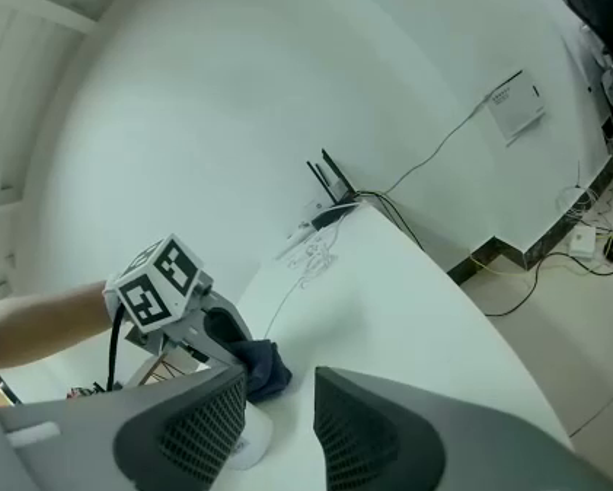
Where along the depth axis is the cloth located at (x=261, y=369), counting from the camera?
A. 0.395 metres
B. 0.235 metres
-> B.
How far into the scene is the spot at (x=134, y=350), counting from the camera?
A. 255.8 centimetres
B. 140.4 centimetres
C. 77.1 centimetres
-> B.
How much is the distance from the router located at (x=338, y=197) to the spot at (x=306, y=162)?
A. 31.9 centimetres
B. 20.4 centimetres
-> A.
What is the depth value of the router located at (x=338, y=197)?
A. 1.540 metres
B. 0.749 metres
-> B.
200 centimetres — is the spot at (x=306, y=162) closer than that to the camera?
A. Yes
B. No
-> A.
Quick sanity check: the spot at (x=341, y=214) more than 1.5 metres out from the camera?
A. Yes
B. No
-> B.
